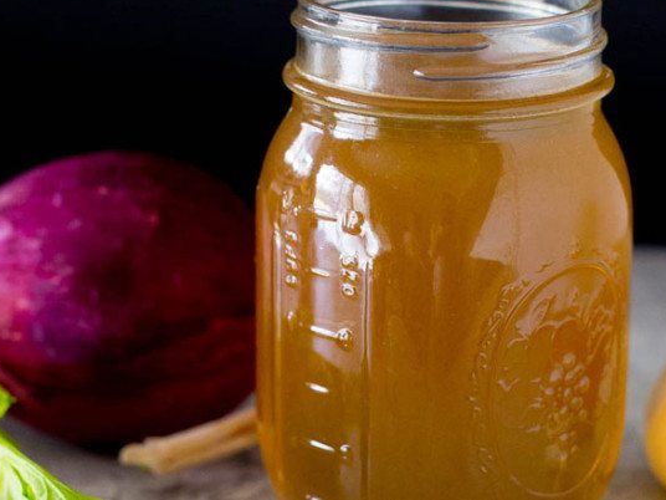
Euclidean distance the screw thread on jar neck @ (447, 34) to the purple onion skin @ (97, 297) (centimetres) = 12.4
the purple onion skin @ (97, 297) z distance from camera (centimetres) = 54.5
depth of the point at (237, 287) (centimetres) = 56.1
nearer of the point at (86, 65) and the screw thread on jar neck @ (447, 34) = screw thread on jar neck @ (447, 34)
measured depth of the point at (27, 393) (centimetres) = 55.7
